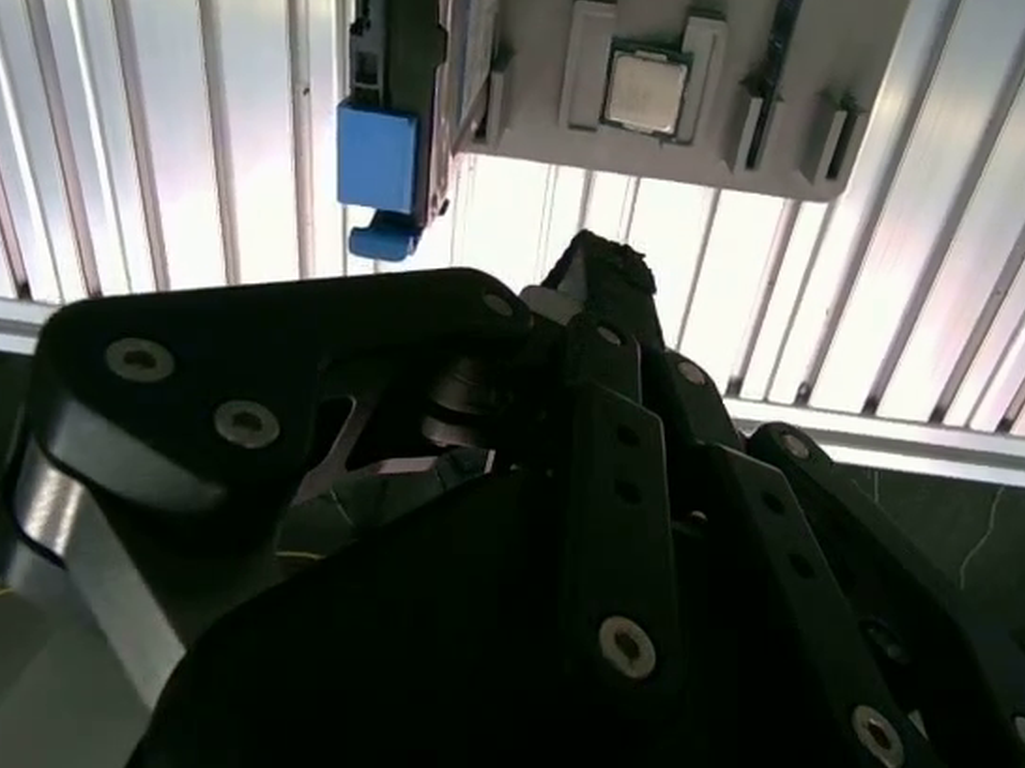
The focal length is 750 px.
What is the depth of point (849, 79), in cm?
32.5
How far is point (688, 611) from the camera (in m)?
0.084
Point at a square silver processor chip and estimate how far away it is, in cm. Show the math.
Position in the image: (646, 83)
Edges: (638, 130), (651, 55)
Span in pixels = √((651 − 638)² + (130 − 55)²) = 76 px
Actual span ≈ 3.2 cm
Distance = focal length × actual span ÷ span in pixels = 750 × 3.2 ÷ 76 = 31.6 cm
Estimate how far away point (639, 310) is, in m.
0.151
